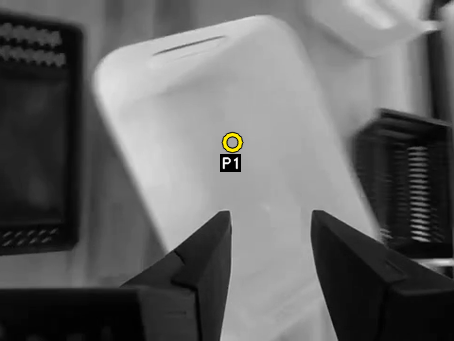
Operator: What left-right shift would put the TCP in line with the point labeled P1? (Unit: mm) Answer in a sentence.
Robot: Taken left-right from the claw, the point labeled P1 is located 23 mm to the left.
